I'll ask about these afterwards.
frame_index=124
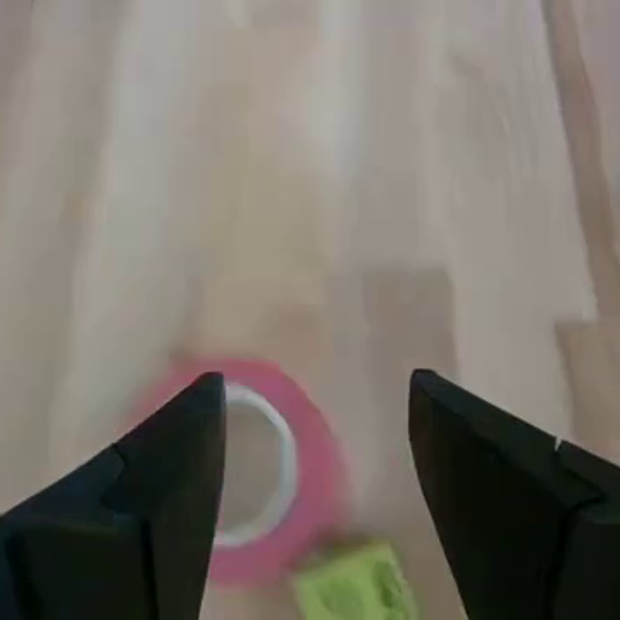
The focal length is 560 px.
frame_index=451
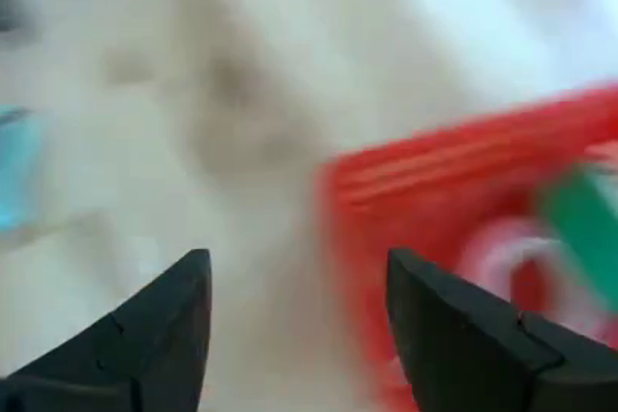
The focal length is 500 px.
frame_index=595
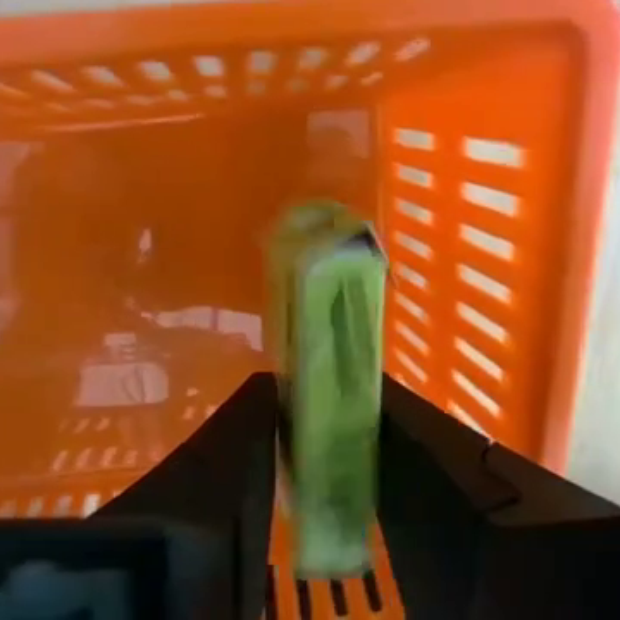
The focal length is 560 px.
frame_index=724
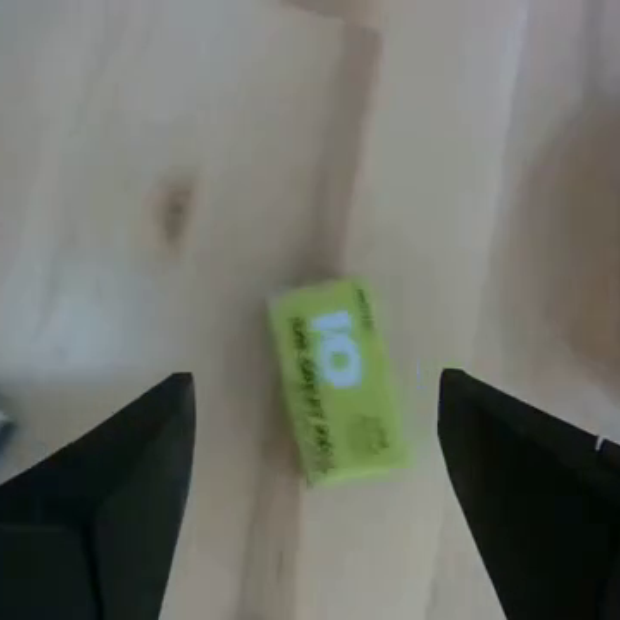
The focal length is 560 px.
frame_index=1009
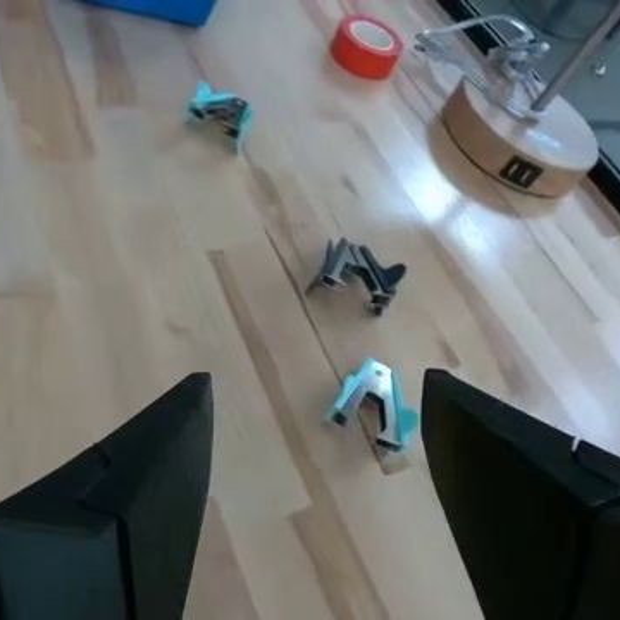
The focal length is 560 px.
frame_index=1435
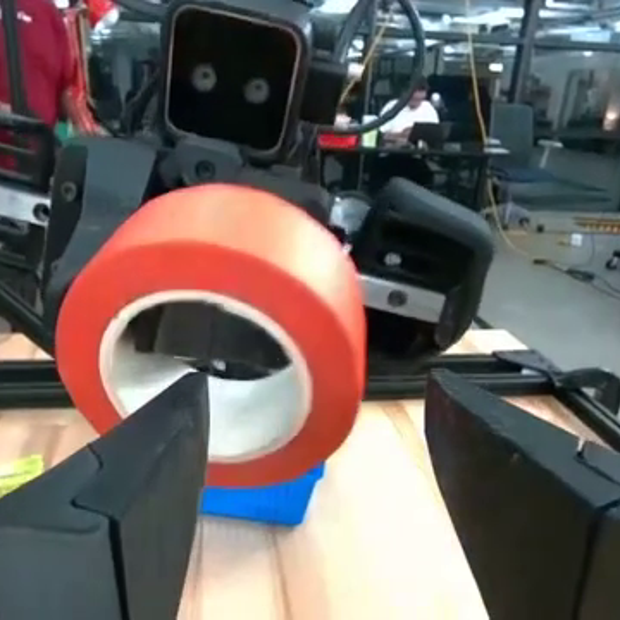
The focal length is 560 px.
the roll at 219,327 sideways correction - Left 2.2 cm
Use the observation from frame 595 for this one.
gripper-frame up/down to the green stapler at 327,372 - Up 1.9 cm
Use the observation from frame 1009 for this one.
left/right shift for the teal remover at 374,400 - Right 4.1 cm
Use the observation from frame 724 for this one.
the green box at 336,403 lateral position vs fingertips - Right 0.5 cm
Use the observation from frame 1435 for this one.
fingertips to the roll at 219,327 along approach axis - 1.2 cm
